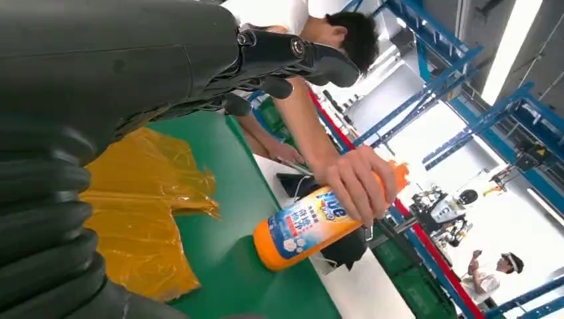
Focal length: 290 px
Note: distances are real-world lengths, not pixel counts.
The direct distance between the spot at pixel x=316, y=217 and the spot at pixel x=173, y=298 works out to two hundred sixteen millimetres.
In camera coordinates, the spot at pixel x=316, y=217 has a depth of four hundred twenty-four millimetres.
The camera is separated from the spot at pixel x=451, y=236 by three thousand four hundred seventy-two millimetres.
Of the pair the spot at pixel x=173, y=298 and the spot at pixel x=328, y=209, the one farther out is the spot at pixel x=328, y=209.
